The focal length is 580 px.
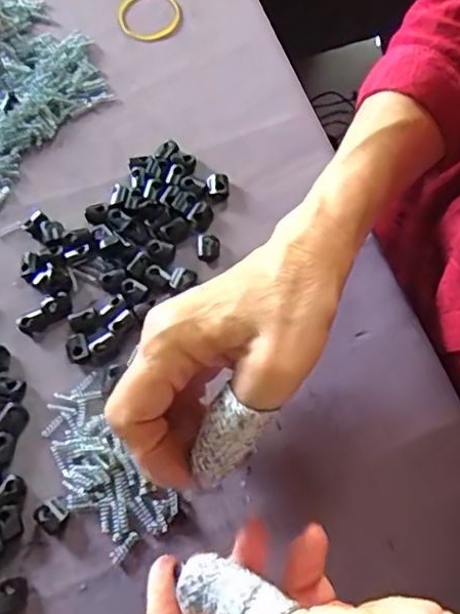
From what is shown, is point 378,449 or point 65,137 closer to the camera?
point 378,449

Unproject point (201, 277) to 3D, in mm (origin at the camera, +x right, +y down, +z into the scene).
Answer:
(-16, -18, 336)

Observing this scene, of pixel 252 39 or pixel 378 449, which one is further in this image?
pixel 252 39

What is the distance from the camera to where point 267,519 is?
0.940 ft

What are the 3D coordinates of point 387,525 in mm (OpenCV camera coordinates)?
(74, 101, 277)

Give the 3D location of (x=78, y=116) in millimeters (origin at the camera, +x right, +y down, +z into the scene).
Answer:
(-101, -129, 395)

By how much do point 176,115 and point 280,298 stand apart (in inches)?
8.01

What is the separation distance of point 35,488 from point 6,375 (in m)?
0.062

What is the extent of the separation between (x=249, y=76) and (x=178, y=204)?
113 millimetres

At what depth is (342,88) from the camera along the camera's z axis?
3.276ft

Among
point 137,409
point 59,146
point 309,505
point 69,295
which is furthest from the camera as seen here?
point 59,146

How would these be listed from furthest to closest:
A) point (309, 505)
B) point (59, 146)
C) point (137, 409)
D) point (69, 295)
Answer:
point (59, 146) > point (69, 295) > point (309, 505) > point (137, 409)

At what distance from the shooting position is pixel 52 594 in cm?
29.2

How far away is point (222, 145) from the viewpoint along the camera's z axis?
0.369 meters

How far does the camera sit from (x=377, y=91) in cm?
29.3

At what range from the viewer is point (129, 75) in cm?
40.1

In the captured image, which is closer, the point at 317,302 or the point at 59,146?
the point at 317,302

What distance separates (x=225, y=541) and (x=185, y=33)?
335 millimetres

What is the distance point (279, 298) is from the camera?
0.763 feet

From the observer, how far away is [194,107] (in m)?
0.386

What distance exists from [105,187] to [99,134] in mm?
38

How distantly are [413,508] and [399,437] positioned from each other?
33mm

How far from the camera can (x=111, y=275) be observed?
1.113 feet
